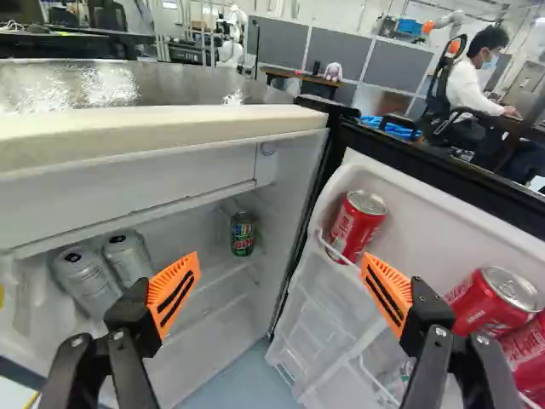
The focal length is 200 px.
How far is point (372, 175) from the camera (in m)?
0.276
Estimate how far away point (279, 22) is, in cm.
254.6
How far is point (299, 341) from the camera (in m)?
0.477
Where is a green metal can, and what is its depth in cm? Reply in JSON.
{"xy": [243, 234], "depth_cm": 50.8}
